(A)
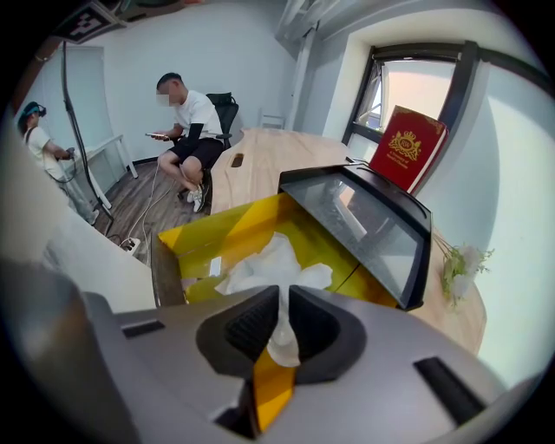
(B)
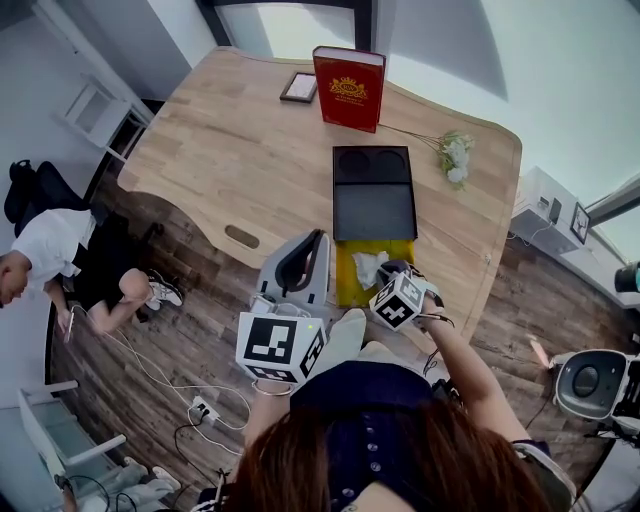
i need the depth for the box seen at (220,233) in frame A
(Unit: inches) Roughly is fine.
6 inches
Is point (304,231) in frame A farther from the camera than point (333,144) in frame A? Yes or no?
no
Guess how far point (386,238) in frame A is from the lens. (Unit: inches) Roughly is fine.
5 inches
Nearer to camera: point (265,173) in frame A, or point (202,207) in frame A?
point (265,173) in frame A
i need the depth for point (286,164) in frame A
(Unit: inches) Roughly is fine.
16 inches
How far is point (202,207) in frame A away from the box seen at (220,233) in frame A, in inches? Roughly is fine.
47 inches
